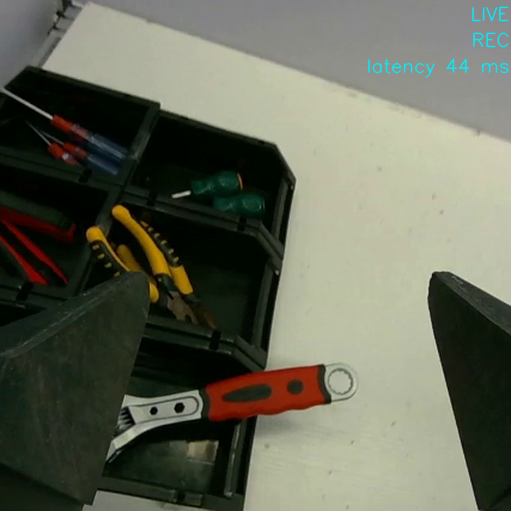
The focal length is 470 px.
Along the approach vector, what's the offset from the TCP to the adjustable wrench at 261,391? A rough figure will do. 0.06 m
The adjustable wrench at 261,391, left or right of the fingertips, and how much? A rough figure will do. 0.03 m left
